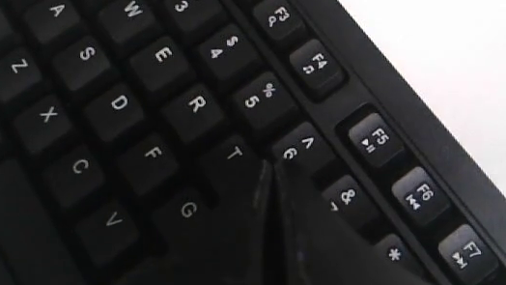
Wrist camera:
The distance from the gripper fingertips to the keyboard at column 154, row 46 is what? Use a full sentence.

The keyboard at column 154, row 46 sits 6.3 centimeters from the gripper's fingertips.

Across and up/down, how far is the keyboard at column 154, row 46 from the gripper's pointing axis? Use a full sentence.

The in-plane displacement from the gripper axis to the keyboard at column 154, row 46 amounts to 3.5 centimeters left and 3.4 centimeters up.

